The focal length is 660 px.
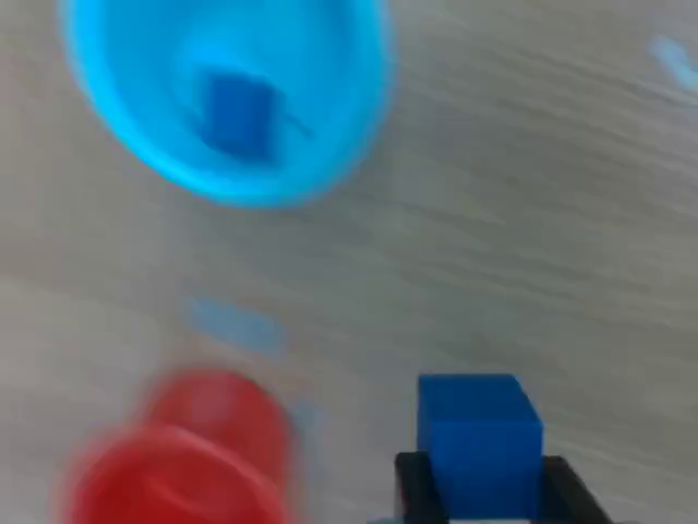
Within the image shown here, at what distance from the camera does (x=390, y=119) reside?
0.290 metres

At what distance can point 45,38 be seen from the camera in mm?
288

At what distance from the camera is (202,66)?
28.1cm

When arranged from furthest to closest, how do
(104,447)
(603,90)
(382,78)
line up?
(603,90)
(104,447)
(382,78)

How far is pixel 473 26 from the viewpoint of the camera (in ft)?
0.910

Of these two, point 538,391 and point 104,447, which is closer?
point 104,447

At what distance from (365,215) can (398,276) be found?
0.033 metres

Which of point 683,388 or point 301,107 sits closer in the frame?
point 301,107

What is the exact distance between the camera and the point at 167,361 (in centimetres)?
32.7

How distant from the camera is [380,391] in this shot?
0.326 m

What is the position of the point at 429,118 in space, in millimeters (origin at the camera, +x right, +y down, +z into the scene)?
(35, -63, 289)

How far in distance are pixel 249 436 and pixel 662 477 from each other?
0.674 feet

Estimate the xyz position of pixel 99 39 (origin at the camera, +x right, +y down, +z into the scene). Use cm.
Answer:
(-8.1, -7.3, 21.9)

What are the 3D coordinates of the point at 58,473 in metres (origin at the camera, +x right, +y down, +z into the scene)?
(-0.150, 0.108, 0.349)

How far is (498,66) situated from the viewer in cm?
28.1

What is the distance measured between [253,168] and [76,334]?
13.2 centimetres

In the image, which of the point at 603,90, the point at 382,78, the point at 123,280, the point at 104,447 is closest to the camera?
the point at 382,78

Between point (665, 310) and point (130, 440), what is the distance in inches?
9.38

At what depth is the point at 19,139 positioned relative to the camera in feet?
0.987

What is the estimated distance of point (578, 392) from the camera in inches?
12.62

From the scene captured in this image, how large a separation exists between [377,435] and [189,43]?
0.202 meters

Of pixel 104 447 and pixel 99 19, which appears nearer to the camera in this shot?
pixel 99 19

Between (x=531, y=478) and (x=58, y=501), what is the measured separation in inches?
11.59
